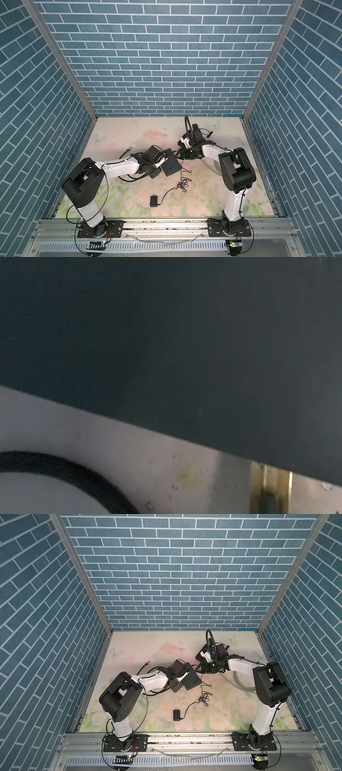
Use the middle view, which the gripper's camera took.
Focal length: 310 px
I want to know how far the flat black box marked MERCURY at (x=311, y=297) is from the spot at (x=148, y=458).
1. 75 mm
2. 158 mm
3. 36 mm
1. 75 mm
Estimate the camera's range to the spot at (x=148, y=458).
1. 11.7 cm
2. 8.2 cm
1. 11.7 cm
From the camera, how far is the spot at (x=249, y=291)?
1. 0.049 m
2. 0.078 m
2. 0.078 m
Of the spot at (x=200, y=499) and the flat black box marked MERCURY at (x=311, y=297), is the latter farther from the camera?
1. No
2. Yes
1. No
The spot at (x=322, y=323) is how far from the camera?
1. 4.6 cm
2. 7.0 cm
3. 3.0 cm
2. 7.0 cm
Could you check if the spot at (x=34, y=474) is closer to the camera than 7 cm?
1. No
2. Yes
1. No
